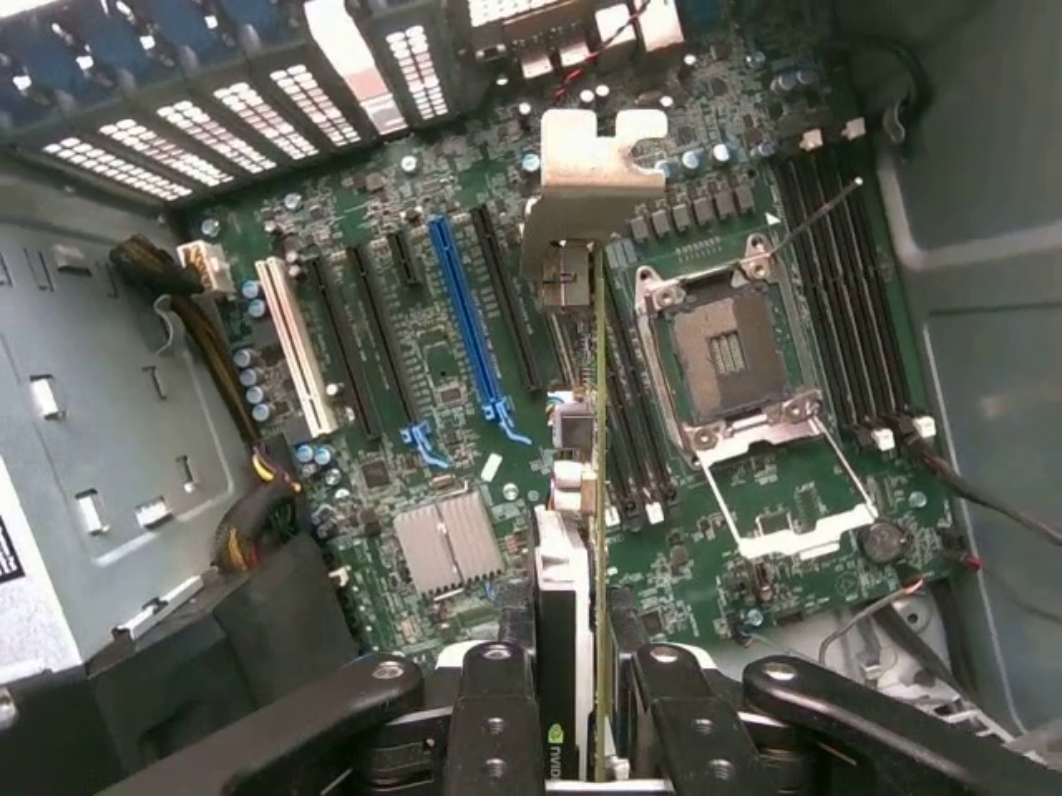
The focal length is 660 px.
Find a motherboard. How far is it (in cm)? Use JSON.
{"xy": [400, 352], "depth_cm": 31.9}
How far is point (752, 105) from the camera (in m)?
0.309
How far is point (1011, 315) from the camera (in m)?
0.258
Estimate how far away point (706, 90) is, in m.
0.309
